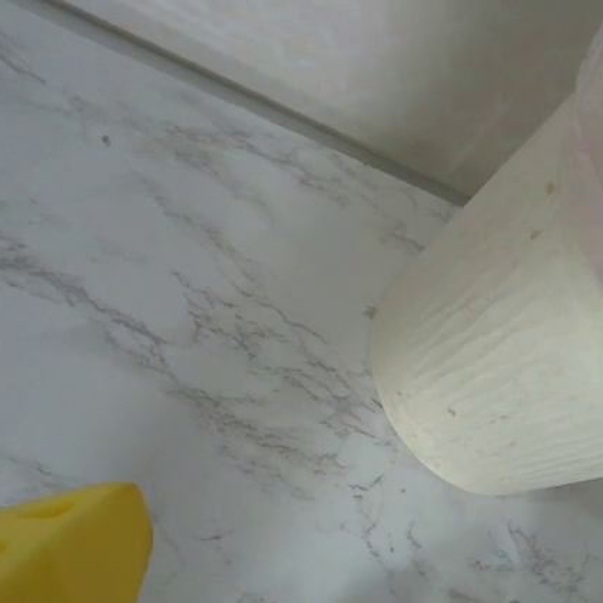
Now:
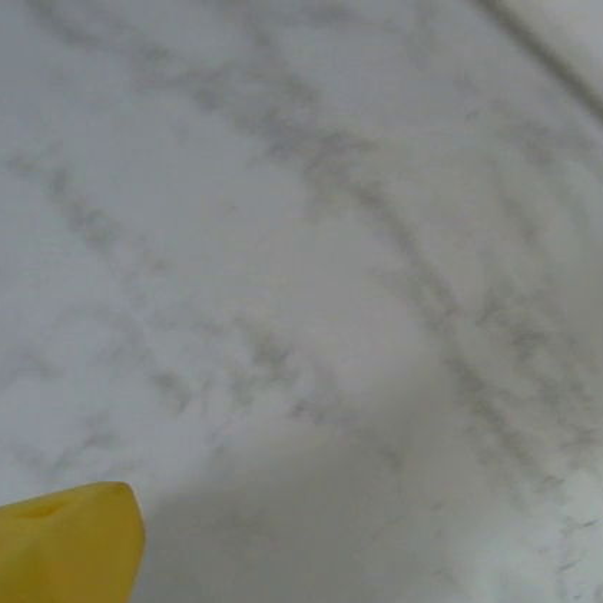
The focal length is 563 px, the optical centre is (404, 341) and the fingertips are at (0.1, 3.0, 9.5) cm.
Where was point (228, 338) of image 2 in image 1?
out of view
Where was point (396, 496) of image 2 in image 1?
[167, 548]
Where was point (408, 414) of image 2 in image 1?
[149, 462]
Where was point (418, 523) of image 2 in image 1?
[204, 562]
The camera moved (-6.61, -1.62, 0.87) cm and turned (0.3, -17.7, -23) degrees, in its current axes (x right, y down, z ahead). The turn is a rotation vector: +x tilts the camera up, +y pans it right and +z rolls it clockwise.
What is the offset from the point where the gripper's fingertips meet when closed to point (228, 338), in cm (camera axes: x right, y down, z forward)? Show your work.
Same point in image 1: out of view, so can't triangulate
Estimated depth: about 31.9 cm
Right of the camera = (x - centre x) * depth / focal length = (228 - 404) * 31.9 / 563 = -10.0 cm
Down from the camera = (y - centre y) * depth / focal length = (338 - 341) * 31.9 / 563 = -0.2 cm
From the fingertips = (right, down, depth) - fingertips = (-10.0, -0.2, 31.9) - (0.1, 3.0, 9.5) = (-10.1, -3.2, 22.4) cm
Is that point where the fingertips would close? no
